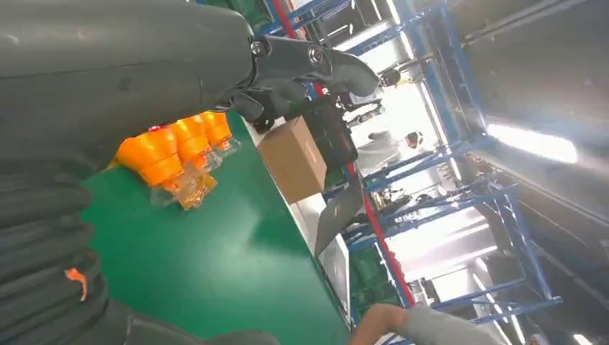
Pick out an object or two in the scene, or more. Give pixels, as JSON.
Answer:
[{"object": "bottle caps", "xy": [172, 147]}]

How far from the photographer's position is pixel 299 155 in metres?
0.959

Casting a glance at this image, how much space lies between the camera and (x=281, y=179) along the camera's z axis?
0.985m
